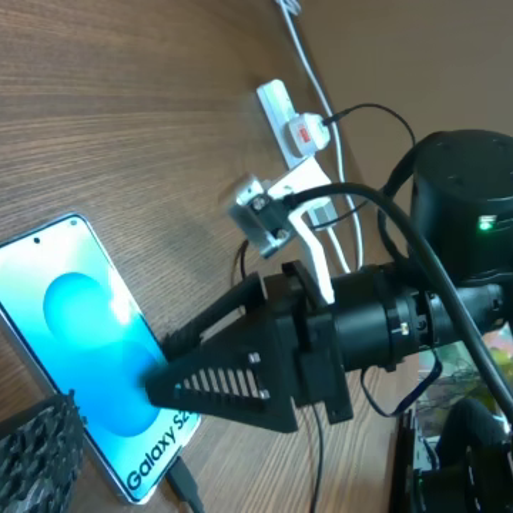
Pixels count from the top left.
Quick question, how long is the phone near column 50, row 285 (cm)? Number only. 14.4
